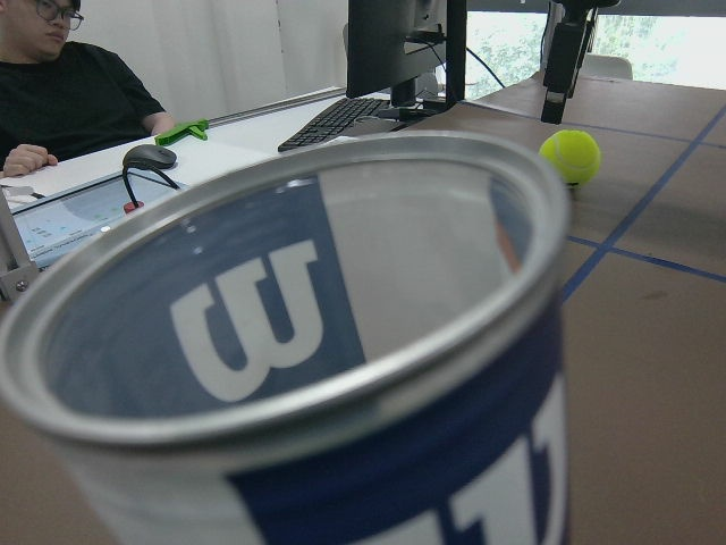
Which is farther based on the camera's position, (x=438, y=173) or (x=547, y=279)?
(x=438, y=173)

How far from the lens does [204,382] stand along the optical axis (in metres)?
0.142

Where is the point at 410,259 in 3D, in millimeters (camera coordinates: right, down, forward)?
(14, -4, 152)

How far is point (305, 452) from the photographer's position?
2.84 inches

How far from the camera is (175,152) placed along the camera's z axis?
3.770 ft

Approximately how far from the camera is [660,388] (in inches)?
13.40

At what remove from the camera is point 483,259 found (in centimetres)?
14.0

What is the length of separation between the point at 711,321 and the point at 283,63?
2.122 metres

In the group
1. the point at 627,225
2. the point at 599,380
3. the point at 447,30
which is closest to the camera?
the point at 599,380

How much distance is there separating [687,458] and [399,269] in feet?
0.803

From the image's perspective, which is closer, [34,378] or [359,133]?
[34,378]

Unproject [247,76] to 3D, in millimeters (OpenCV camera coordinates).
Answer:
(-516, -885, 2354)

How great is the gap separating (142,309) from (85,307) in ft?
0.047

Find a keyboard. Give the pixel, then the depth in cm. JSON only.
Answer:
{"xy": [328, 124], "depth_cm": 124.1}

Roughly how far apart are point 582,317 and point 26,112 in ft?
4.683

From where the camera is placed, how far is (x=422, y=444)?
0.079 m

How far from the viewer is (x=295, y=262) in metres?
0.155

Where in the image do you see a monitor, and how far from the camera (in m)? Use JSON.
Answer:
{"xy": [404, 47], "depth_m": 1.041}

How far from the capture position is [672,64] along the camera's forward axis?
236.6 centimetres
